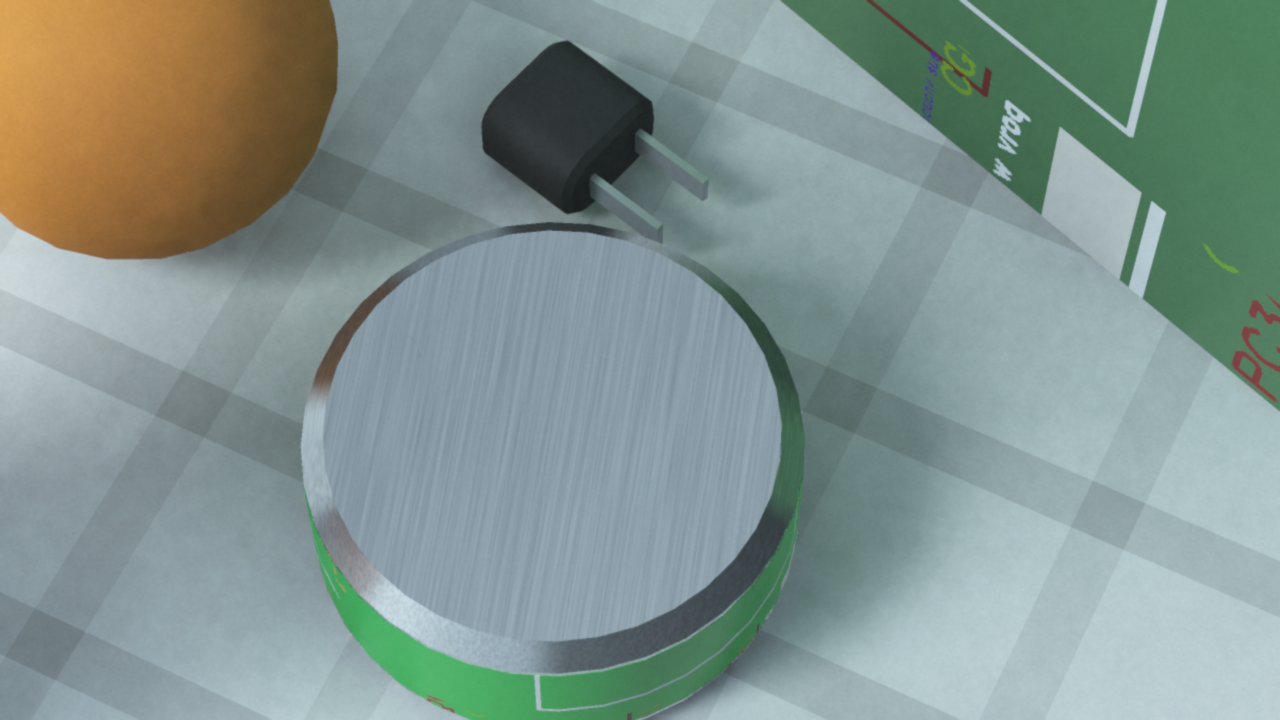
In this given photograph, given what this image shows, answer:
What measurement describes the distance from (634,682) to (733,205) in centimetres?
10.8

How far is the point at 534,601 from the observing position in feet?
1.851

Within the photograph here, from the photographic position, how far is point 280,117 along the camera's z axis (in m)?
0.595

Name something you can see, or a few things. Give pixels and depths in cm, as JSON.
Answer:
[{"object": "can", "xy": [554, 474], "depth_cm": 57.5}]

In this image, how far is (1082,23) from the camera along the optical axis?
58.1 cm

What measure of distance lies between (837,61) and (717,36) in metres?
0.023

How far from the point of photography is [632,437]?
1.897 feet

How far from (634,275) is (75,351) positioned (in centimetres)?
10.7

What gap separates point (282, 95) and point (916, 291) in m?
0.123

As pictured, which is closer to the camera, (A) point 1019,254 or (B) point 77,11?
(B) point 77,11

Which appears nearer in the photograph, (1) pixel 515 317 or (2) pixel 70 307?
(1) pixel 515 317

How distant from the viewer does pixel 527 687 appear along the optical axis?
1.865ft

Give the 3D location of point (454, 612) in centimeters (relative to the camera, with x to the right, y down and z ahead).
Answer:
(-3.0, 4.1, 56.3)

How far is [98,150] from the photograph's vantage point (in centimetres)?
58.4

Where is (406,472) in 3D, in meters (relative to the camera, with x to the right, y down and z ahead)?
(-0.039, 0.019, 0.575)

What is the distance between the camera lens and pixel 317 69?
60.3cm

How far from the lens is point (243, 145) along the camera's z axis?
592 millimetres

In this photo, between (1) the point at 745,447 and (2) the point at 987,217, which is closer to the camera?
(1) the point at 745,447
